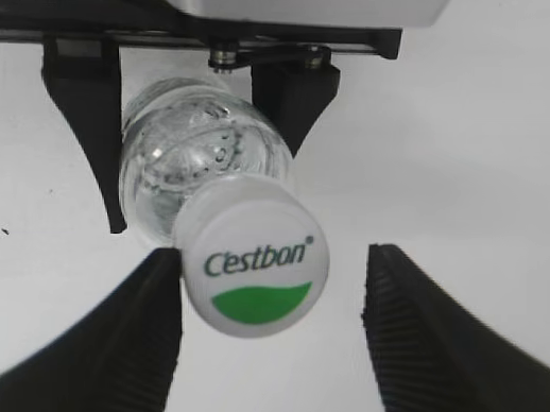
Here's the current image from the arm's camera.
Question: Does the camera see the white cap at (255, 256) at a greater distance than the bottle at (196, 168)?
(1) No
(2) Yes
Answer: 1

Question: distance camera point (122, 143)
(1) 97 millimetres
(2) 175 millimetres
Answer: 2

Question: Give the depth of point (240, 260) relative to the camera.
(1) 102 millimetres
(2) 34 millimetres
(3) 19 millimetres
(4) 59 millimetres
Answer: 1

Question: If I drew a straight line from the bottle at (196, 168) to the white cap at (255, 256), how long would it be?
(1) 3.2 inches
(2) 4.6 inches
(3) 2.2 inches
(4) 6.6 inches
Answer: 3

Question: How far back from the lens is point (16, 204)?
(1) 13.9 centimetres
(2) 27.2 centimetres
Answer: 2

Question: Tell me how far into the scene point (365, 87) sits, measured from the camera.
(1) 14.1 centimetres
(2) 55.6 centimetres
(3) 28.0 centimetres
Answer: 3

